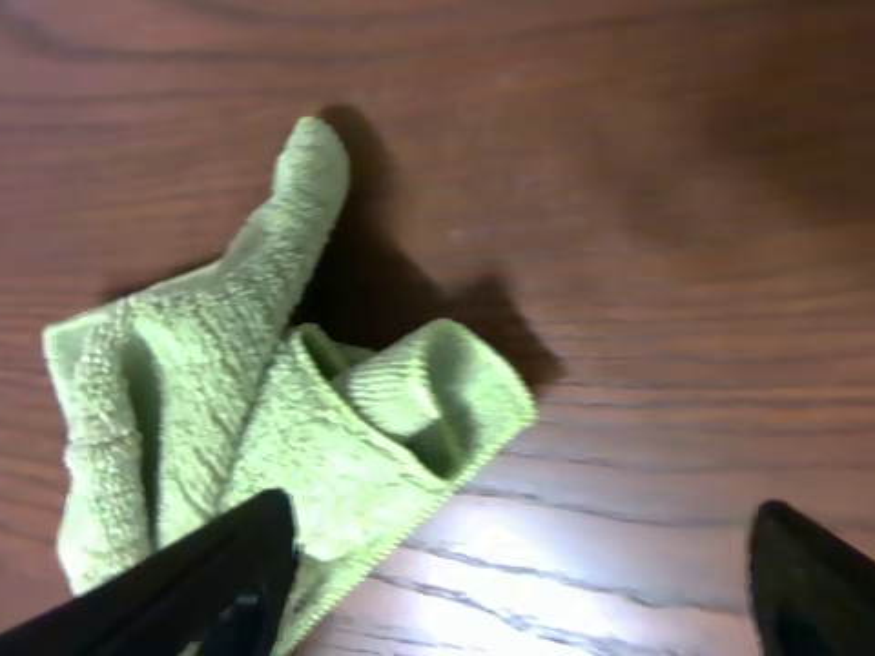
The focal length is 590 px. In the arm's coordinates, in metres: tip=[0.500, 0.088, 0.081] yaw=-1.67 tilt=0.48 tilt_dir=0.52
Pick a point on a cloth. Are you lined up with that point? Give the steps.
Cloth: at (241, 429)
Spot straight below the gripper: (604, 427)
Gap right in the image ≈ -0.099 m
Gap up in the image ≈ 0.001 m
Image right, in the arm's axes = (cos(yaw), sin(yaw)) = (cos(-1.67), sin(-1.67)) = (-0.099, -0.995)
Image up, in the arm's axes = (-sin(yaw), cos(yaw)) = (0.995, -0.099)
Move = gap right × image right + gap up × image up = -0.099 × (-0.099, -0.995) + 0.001 × (0.995, -0.099) = (0.011, 0.098) m
Target = tip + move = (0.500, 0.088) + (0.011, 0.098) = (0.511, 0.186) m
Distance to move = √(0.011² + 0.098²) = 0.099 m
Lined up (within 0.02 m)? 0.099 ≥ 0.02, so no
